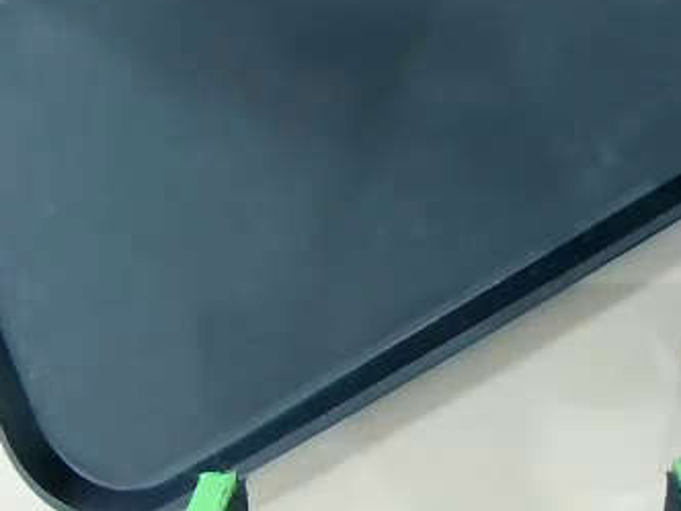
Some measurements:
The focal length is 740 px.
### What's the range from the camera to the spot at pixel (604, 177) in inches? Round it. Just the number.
10

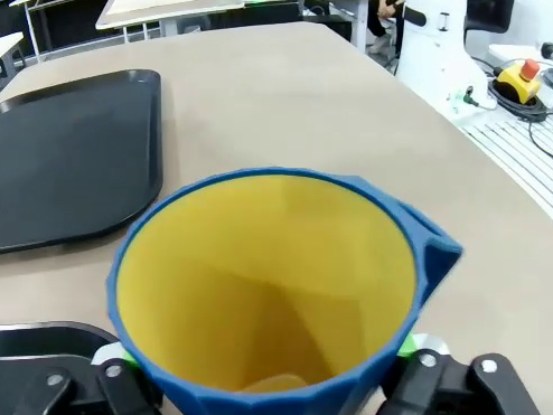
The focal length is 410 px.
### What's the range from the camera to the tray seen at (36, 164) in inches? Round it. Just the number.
14

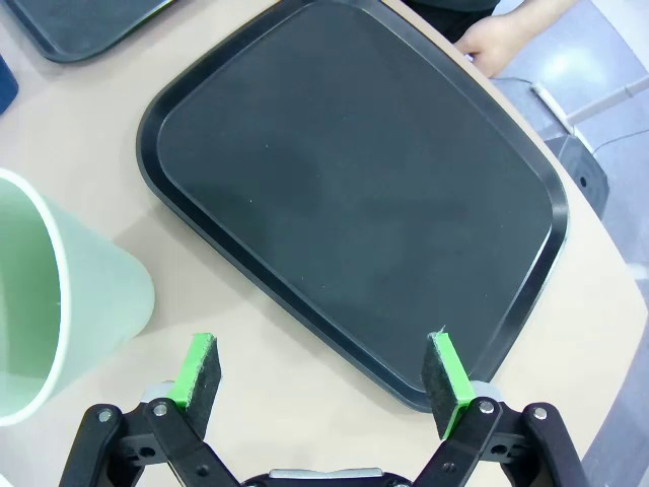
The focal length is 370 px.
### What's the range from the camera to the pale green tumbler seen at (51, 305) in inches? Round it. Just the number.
7

